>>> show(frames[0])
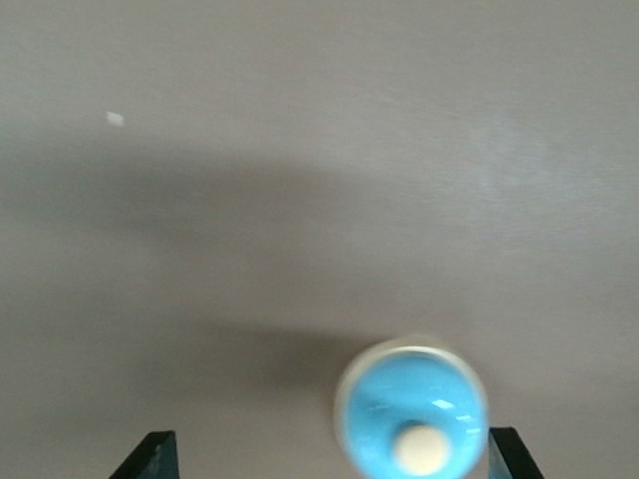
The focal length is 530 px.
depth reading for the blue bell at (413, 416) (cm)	19.9
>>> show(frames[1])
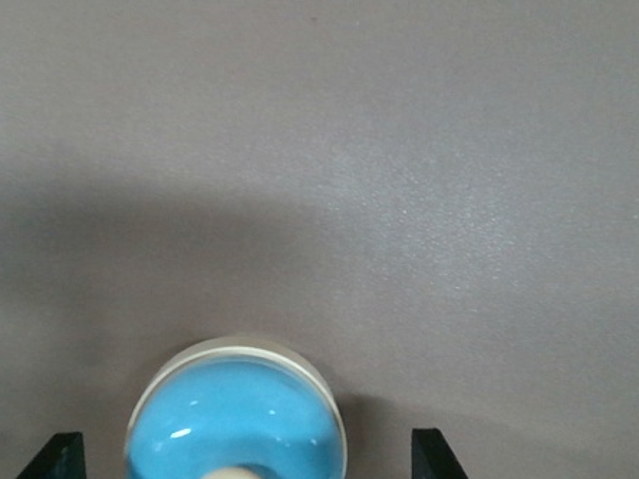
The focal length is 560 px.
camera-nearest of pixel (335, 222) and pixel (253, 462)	pixel (253, 462)
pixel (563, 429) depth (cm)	17.6
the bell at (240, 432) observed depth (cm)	13.3
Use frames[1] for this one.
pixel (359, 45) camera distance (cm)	16.6
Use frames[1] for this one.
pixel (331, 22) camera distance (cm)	16.5
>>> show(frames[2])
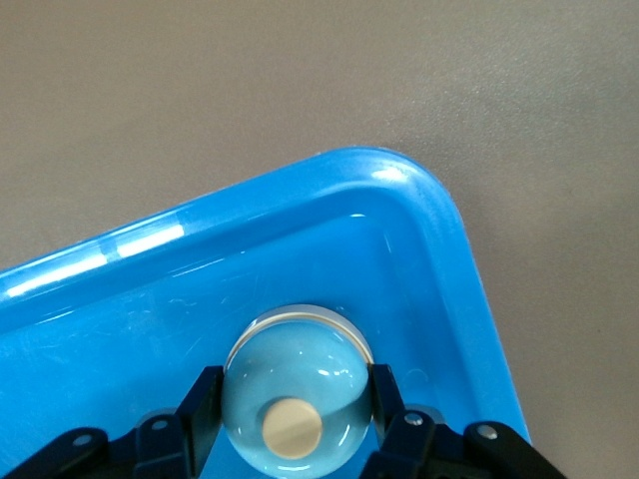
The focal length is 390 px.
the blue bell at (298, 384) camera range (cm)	13.0
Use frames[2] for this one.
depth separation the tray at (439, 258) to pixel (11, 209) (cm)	4.1
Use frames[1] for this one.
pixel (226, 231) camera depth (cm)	16.4
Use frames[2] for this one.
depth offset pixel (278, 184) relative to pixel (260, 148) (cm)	-3.3
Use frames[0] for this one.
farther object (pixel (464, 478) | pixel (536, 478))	pixel (464, 478)
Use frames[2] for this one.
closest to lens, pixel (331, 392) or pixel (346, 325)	pixel (331, 392)
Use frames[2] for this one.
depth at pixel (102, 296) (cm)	17.1
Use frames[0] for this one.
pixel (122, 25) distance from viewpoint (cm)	22.4
